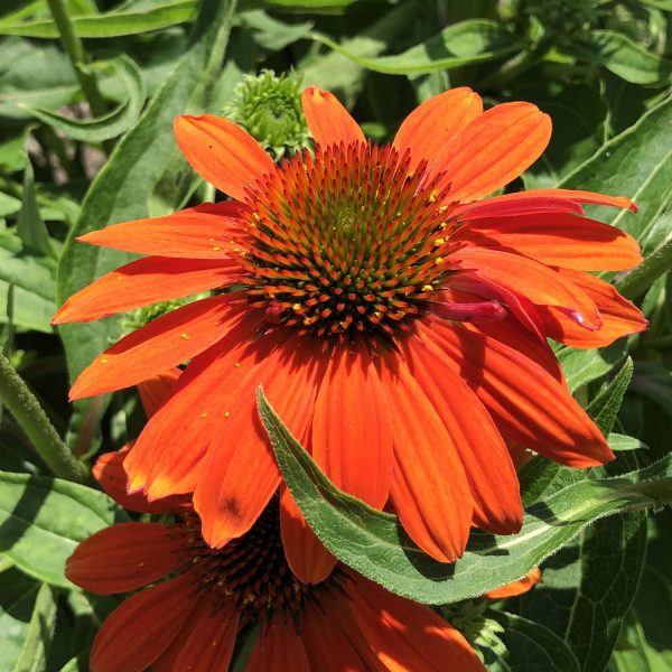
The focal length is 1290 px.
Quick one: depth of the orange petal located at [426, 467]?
19.6cm

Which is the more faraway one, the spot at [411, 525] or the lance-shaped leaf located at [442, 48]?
The lance-shaped leaf located at [442, 48]

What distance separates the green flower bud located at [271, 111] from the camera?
26.7cm

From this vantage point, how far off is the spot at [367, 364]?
20.6cm

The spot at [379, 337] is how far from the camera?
21.0cm

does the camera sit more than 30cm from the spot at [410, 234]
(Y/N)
N

